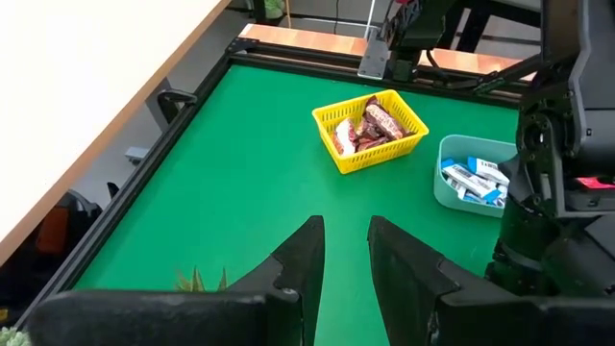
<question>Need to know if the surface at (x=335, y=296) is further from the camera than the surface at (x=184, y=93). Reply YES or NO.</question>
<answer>NO.</answer>
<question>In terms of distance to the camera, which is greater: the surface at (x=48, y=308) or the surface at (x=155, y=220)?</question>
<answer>The surface at (x=155, y=220).</answer>
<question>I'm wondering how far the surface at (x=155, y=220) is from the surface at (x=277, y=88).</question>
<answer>Approximately 33.4 centimeters.</answer>
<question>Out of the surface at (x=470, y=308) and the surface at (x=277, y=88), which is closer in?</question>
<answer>The surface at (x=470, y=308).</answer>
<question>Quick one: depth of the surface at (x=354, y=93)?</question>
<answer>Approximately 61.0 centimeters.</answer>
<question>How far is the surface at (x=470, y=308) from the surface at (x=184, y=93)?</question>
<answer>Approximately 60.3 centimeters.</answer>
